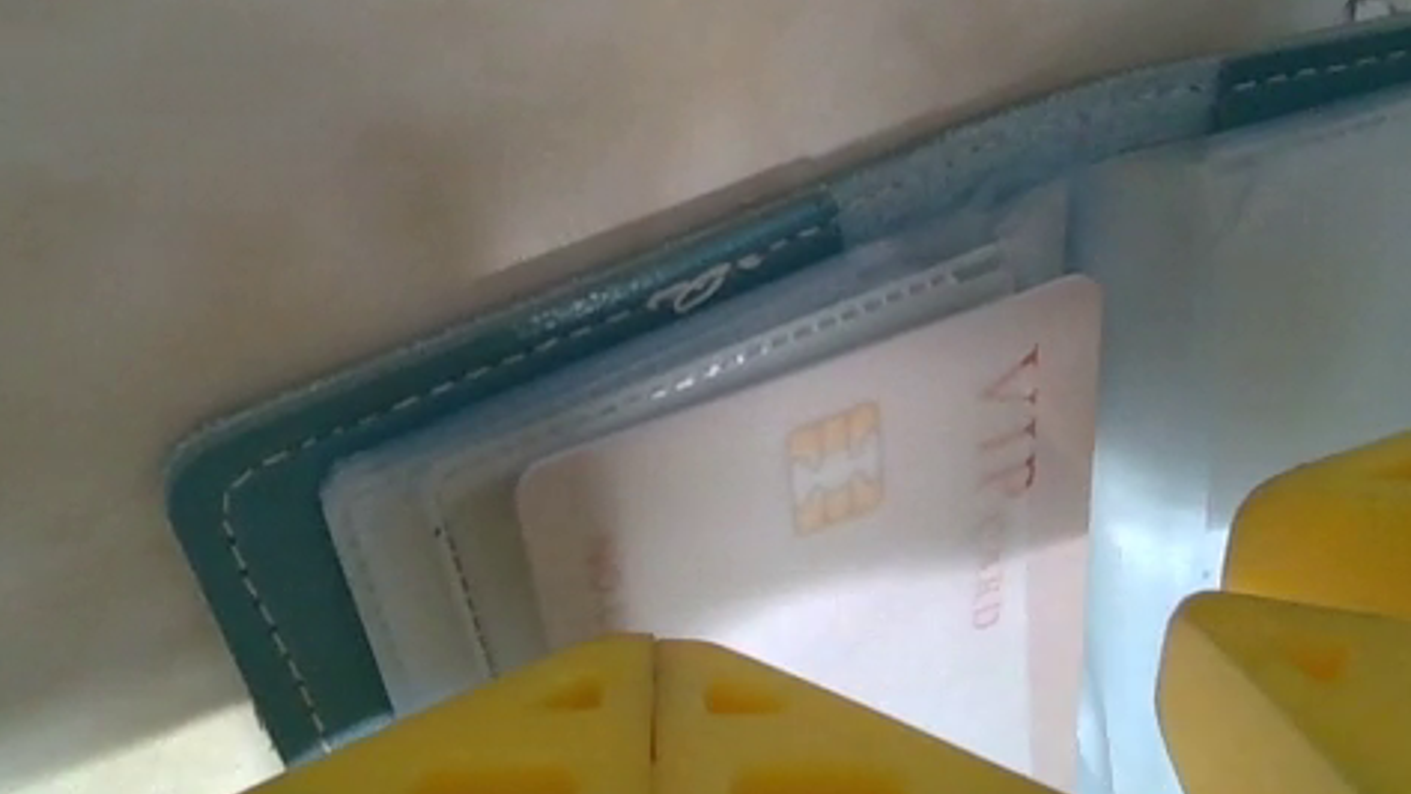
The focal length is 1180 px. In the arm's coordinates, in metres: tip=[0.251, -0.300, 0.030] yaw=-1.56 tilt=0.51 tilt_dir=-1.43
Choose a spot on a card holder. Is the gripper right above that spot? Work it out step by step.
Card holder: at (1179, 168)
Where the gripper would land: (616, 647)
Gap right in the image ≈ 0.059 m
Gap up in the image ≈ 0.034 m
Image right, in the arm's axes = (cos(yaw), sin(yaw)) = (cos(-1.56), sin(-1.56)) = (0.011, -1.000)
Image up, in the arm's axes = (-sin(yaw), cos(yaw)) = (1.000, 0.011)
Move = gap right × image right + gap up × image up = 0.059 × (0.011, -1.000) + 0.034 × (1.000, 0.011) = (0.035, -0.059) m
Target = tip + move = (0.251, -0.300) + (0.035, -0.059) = (0.286, -0.359) m
Length of the move = √(0.035² + (-0.059)²) = 0.069 m
Lined up (within 0.02 m)? 0.069 ≥ 0.02, so no
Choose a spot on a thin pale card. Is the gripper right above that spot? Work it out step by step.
Thin pale card: at (866, 520)
Where the gripper would land: (616, 647)
Gap right in the image ≈ 0.024 m
Gap up in the image ≈ 0.006 m
Image right, in the arm's axes = (cos(yaw), sin(yaw)) = (cos(-1.56), sin(-1.56)) = (0.011, -1.000)
Image up, in the arm's axes = (-sin(yaw), cos(yaw)) = (1.000, 0.011)
Move = gap right × image right + gap up × image up = 0.024 × (0.011, -1.000) + 0.006 × (1.000, 0.011) = (0.006, -0.024) m
Target = tip + move = (0.251, -0.300) + (0.006, -0.024) = (0.257, -0.324) m
Length of the move = √(0.006² + (-0.024)²) = 0.025 m
Lined up (within 0.02 m)? 0.025 ≥ 0.02, so no
